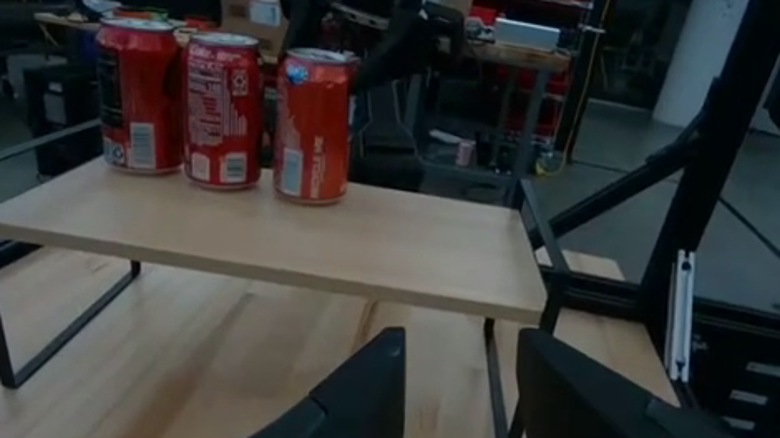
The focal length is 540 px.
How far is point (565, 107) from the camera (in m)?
3.563
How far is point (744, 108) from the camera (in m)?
0.554
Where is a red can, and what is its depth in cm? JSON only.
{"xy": [138, 48], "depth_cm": 42.7}
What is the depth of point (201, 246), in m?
0.379
